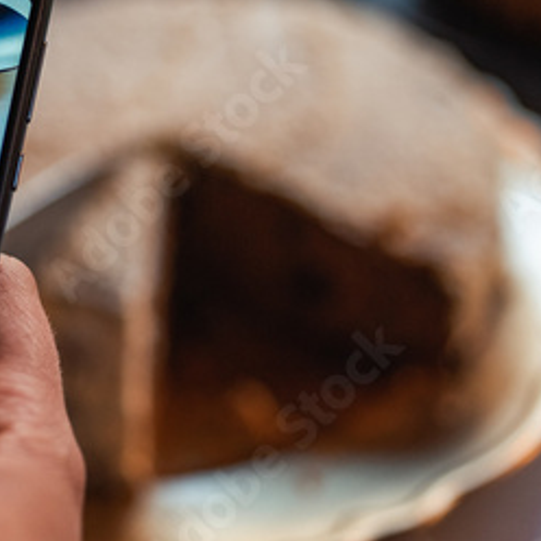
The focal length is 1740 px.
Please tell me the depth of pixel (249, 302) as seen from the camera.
approx. 0.718 meters
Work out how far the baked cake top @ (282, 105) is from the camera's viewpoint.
approx. 0.676 meters
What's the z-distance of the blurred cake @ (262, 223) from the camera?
approx. 0.699 meters
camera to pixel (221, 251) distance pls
approx. 0.726 meters
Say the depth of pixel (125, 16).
approx. 0.726 meters
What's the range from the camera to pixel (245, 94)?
approx. 0.678 meters
